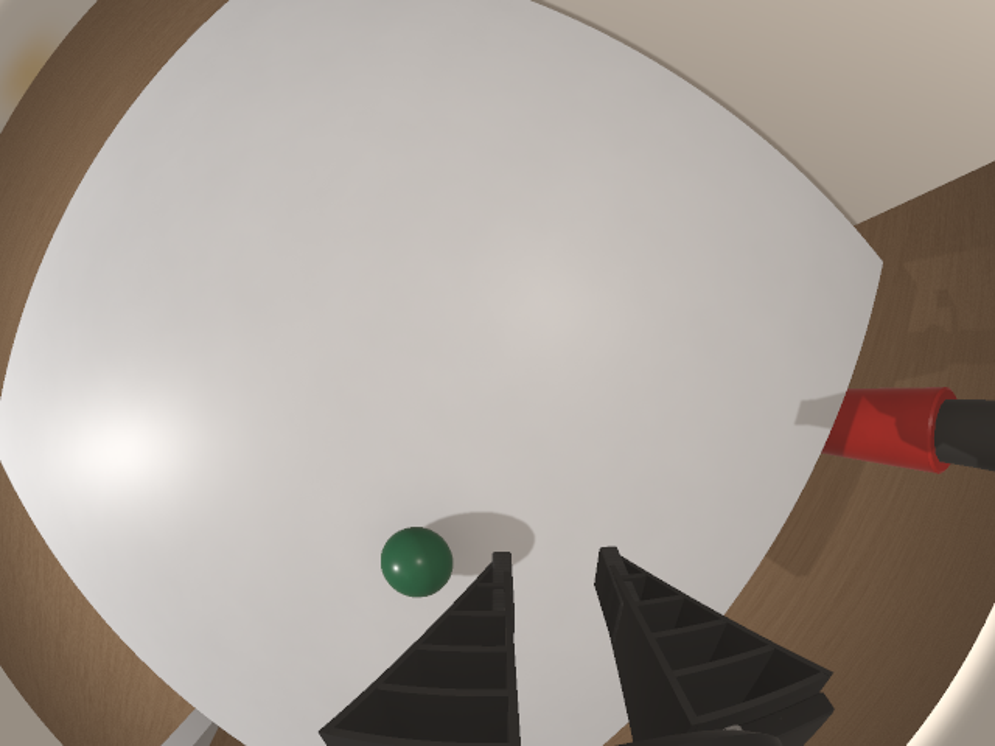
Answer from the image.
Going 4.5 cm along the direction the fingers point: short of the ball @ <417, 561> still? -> Yes
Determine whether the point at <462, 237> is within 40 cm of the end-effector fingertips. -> Yes
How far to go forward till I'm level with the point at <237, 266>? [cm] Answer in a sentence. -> The approach-axis offset between the TCP and the point at <237, 266> is 16.1 cm.
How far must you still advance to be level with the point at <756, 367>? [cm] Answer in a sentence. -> The approach-axis offset between the TCP and the point at <756, 367> is 14.9 cm.
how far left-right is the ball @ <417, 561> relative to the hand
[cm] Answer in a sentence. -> To line the gripper up with the ball @ <417, 561>, it needs to move 5.9 cm left.
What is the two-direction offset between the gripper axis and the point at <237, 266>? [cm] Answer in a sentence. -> The planar move that aligns the end effector with the point at <237, 266> is 20.0 cm left and 10.1 cm up.
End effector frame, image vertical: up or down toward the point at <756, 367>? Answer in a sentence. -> In the gripper's camera frame, the direction toward the point at <756, 367> is up.
